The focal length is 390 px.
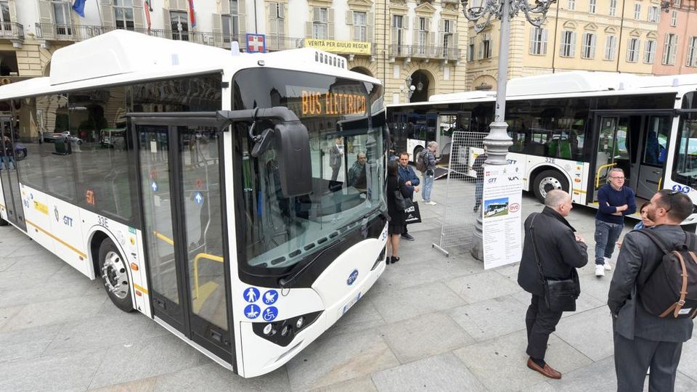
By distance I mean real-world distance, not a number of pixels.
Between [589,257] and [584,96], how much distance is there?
4.53m

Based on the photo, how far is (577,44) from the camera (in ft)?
111

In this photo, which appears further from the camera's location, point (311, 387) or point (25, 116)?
point (25, 116)

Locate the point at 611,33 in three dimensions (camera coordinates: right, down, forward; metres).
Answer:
(23.56, -14.59, 35.03)

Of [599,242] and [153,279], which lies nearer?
[153,279]

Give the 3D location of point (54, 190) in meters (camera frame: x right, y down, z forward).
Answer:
(-4.12, -0.08, 5.48)

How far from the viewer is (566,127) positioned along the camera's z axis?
32.2ft

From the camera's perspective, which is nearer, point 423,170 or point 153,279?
point 153,279

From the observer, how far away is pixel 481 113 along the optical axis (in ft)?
42.3

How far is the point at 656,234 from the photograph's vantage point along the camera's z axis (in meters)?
2.72

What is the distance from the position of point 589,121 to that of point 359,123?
25.1ft

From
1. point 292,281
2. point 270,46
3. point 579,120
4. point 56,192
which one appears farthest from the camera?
point 270,46

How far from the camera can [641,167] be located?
9508 mm

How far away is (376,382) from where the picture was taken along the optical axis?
3605 millimetres

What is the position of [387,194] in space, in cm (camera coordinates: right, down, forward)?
(59, -3, 599)

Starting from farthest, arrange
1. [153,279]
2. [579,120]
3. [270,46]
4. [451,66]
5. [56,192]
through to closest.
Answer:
1. [451,66]
2. [270,46]
3. [579,120]
4. [56,192]
5. [153,279]

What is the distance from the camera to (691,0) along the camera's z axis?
36.2m

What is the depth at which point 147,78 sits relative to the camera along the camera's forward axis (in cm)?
352

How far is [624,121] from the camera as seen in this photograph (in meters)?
9.32

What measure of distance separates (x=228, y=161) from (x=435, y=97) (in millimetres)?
14967

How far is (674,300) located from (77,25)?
30399mm

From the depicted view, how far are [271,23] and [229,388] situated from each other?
27.7m

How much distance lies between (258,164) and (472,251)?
4867 millimetres
